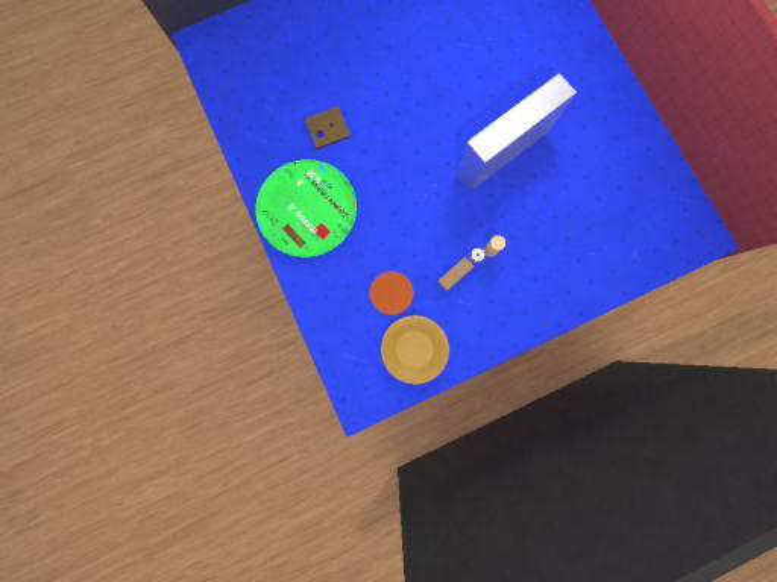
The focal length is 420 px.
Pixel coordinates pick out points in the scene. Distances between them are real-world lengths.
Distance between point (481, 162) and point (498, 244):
16 cm
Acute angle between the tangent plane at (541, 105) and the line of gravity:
89°
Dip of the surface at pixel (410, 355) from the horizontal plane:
0°
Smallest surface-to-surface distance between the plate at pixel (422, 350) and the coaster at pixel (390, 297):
2 cm
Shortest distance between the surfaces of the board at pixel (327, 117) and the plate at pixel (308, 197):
3 cm
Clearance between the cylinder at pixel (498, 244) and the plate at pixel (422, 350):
19 cm
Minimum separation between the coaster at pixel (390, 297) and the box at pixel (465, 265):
5 cm
